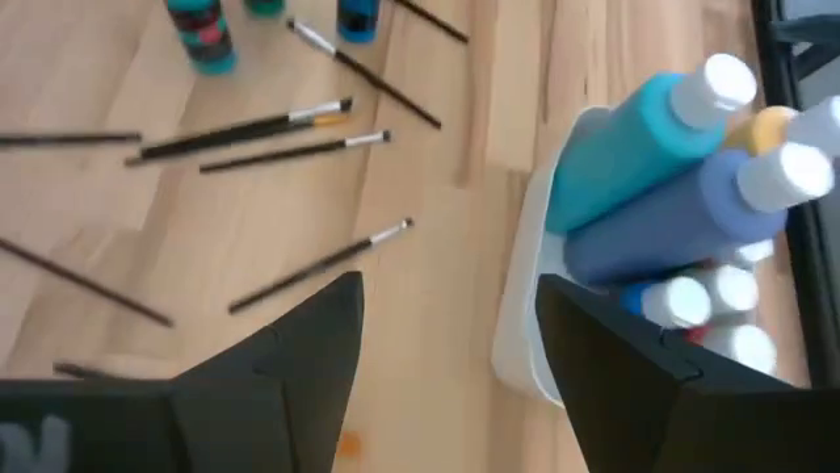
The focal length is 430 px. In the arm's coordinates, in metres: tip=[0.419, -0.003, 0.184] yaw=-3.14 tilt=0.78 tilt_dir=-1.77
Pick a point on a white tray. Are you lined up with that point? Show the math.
White tray: pixel (520, 363)
Spot straight below the gripper: (376, 376)
Gap right in the picture ≈ 0.077 m
Gap up in the picture ≈ 0.005 m
Picture right, in the arm's axes = (cos(yaw), sin(yaw)) = (cos(-3.14), sin(-3.14)) = (-1.000, -0.002)
Picture up, in the arm's axes = (-sin(yaw), cos(yaw)) = (0.002, -1.000)
Move = gap right × picture right + gap up × picture up = 0.077 × (-1.000, -0.002) + 0.005 × (0.002, -1.000) = (-0.077, -0.005) m
New position = tip + move = (0.419, -0.003) + (-0.077, -0.005) = (0.342, -0.008) m
Length of the move = √((-0.077)² + (-0.005)²) = 0.077 m
Lined up (within 0.02 m)? 0.077 ≥ 0.02, so no
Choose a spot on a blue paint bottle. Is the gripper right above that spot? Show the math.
Blue paint bottle: pixel (202, 47)
Spot straight below the gripper: (376, 376)
Gap right in the picture ≈ -0.136 m
Gap up in the picture ≈ 0.210 m
Picture right, in the arm's axes = (cos(yaw), sin(yaw)) = (cos(-3.14), sin(-3.14)) = (-1.000, -0.002)
Picture up, in the arm's axes = (-sin(yaw), cos(yaw)) = (0.002, -1.000)
Move = gap right × picture right + gap up × picture up = -0.136 × (-1.000, -0.002) + 0.210 × (0.002, -1.000) = (0.136, -0.210) m
New position = tip + move = (0.419, -0.003) + (0.136, -0.210) = (0.555, -0.213) m
Length of the move = √(0.136² + (-0.210)²) = 0.250 m
Lined up (within 0.02 m)? 0.250 ≥ 0.02, so no
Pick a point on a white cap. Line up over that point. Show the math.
White cap: pixel (713, 92)
Spot straight below the gripper: (376, 376)
Gap right in the picture ≈ 0.129 m
Gap up in the picture ≈ 0.111 m
Picture right, in the arm's axes = (cos(yaw), sin(yaw)) = (cos(-3.14), sin(-3.14)) = (-1.000, -0.002)
Picture up, in the arm's axes = (-sin(yaw), cos(yaw)) = (0.002, -1.000)
Move = gap right × picture right + gap up × picture up = 0.129 × (-1.000, -0.002) + 0.111 × (0.002, -1.000) = (-0.129, -0.111) m
New position = tip + move = (0.419, -0.003) + (-0.129, -0.111) = (0.290, -0.114) m
Length of the move = √((-0.129)² + (-0.111)²) = 0.170 m
Lined up before the move (within 0.02 m)? 0.170 ≥ 0.02, so no
